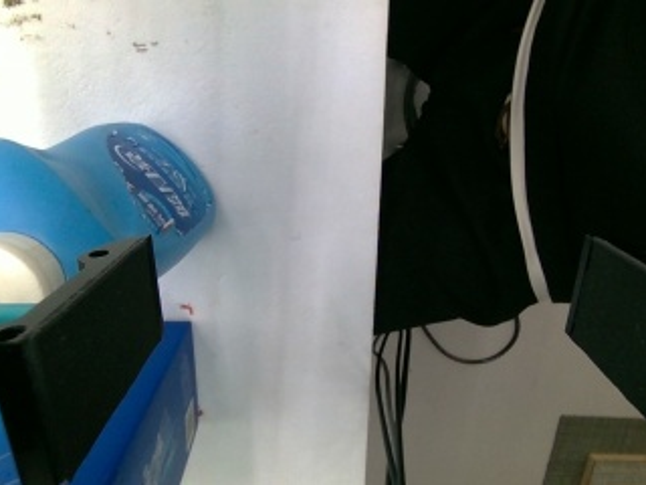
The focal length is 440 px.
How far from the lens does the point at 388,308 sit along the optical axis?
0.458 metres

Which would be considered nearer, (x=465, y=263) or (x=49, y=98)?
(x=49, y=98)

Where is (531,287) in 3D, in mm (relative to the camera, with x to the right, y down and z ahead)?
(206, 45, 429)

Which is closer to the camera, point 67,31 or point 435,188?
point 67,31

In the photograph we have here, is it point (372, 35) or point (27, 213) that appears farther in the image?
point (372, 35)

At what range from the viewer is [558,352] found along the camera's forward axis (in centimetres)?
113.4

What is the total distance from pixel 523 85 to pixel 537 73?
0.015 metres

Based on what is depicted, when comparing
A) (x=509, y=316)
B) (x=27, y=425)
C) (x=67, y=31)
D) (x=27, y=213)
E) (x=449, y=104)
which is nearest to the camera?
(x=27, y=425)

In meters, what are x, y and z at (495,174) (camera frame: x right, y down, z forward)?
(0.164, -0.064, 0.414)

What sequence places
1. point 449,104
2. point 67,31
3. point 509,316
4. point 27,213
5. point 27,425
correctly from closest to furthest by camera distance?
point 27,425 < point 27,213 < point 67,31 < point 449,104 < point 509,316

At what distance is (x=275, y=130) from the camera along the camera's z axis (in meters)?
0.309

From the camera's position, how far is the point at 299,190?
1.052 ft

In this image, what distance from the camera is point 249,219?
32.4 centimetres

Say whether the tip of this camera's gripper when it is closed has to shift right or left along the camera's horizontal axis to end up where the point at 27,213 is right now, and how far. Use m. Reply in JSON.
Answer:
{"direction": "left", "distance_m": 0.109}

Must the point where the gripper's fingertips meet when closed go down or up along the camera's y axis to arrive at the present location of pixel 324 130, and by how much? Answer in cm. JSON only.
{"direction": "up", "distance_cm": 8.7}

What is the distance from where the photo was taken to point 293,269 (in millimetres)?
336

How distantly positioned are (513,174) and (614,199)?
8.8 cm

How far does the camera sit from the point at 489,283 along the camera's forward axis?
43.7 centimetres

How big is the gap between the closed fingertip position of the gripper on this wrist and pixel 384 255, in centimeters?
33.7

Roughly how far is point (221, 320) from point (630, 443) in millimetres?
1387

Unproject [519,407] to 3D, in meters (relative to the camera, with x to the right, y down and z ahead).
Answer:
(0.530, 0.443, 1.171)

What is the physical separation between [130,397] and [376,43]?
0.894 ft

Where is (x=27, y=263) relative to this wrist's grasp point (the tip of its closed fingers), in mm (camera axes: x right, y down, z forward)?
(-101, -1, 21)

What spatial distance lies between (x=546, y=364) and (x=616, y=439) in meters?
0.342

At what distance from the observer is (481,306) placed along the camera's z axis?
447 millimetres

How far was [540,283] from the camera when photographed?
0.417m

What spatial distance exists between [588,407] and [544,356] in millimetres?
217
